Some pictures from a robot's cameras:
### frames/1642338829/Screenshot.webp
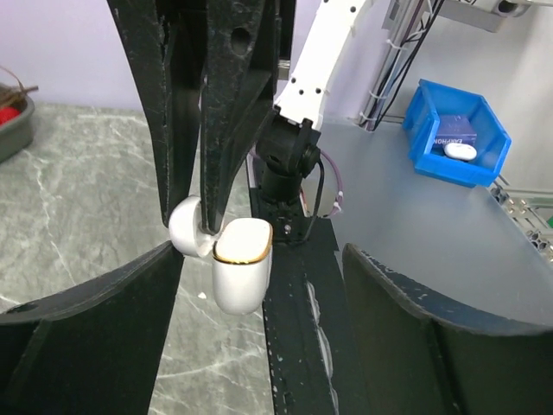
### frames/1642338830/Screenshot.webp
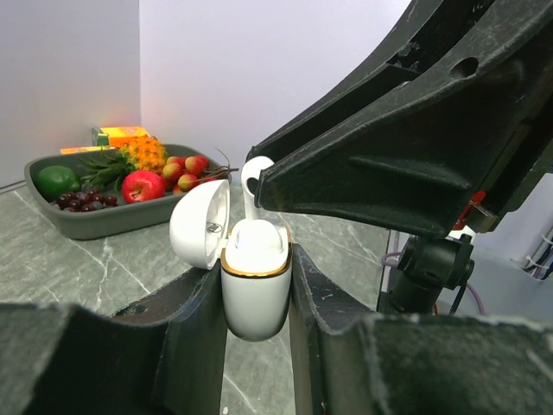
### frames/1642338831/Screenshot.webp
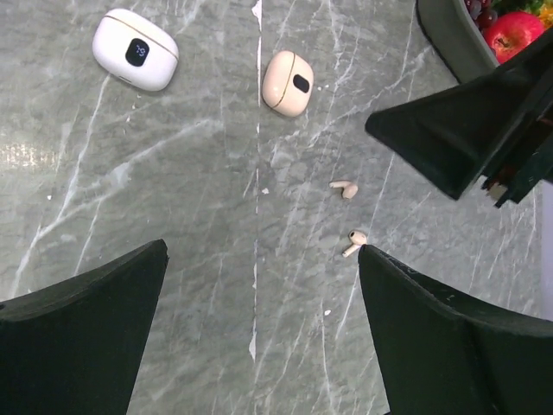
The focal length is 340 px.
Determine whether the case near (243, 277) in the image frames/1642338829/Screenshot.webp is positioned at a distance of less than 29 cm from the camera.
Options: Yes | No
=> Yes
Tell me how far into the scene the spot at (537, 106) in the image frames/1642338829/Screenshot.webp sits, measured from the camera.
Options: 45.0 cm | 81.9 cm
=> 81.9 cm
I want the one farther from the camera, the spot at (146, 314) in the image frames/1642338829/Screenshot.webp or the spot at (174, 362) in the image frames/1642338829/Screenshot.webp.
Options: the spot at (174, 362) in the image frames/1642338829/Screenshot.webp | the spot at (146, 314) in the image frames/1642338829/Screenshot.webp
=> the spot at (174, 362) in the image frames/1642338829/Screenshot.webp
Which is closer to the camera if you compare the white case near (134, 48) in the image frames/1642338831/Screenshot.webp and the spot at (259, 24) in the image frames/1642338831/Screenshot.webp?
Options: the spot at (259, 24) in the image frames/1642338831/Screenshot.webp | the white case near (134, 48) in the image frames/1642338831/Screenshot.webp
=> the white case near (134, 48) in the image frames/1642338831/Screenshot.webp
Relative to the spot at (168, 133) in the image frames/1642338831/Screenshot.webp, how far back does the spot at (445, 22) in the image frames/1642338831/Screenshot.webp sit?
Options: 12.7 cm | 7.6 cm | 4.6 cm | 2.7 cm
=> 12.7 cm
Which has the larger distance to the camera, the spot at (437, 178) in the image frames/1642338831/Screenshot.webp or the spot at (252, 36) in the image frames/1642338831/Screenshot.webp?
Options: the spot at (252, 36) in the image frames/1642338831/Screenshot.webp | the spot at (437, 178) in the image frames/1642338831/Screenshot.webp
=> the spot at (252, 36) in the image frames/1642338831/Screenshot.webp
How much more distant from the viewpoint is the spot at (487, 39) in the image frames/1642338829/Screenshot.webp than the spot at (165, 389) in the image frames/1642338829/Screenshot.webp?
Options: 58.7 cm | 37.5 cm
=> 37.5 cm
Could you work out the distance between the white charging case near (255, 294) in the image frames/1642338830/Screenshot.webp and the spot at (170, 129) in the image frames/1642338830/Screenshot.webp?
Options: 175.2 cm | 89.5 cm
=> 89.5 cm
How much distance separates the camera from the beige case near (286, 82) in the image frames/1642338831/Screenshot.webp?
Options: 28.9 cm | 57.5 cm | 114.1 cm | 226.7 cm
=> 28.9 cm
